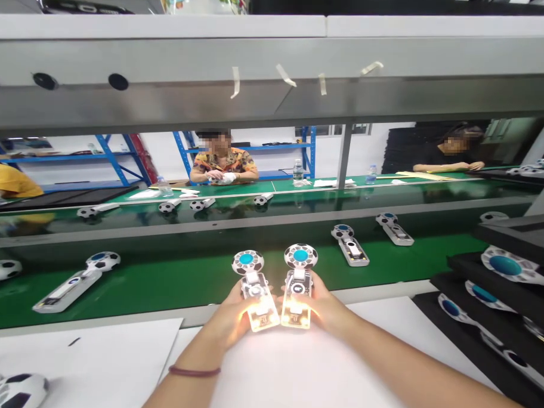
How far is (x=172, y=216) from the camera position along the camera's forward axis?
0.928 meters

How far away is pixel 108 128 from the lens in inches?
66.75

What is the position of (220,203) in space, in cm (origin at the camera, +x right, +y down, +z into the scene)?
(-32.0, -0.1, 118.7)

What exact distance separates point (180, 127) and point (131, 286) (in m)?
1.361

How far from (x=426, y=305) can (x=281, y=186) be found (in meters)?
1.089

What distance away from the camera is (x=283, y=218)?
776 millimetres

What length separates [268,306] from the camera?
0.313m

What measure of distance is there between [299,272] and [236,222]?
0.481 m

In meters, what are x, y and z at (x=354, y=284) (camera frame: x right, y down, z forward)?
(0.186, 0.240, 0.409)

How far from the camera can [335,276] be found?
17.05 inches

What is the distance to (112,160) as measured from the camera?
10.302ft

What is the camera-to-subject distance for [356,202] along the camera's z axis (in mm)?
1323

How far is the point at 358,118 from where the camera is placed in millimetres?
947

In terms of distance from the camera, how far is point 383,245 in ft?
1.759

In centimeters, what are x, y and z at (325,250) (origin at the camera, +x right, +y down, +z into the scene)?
(16.3, 18.9, 56.4)
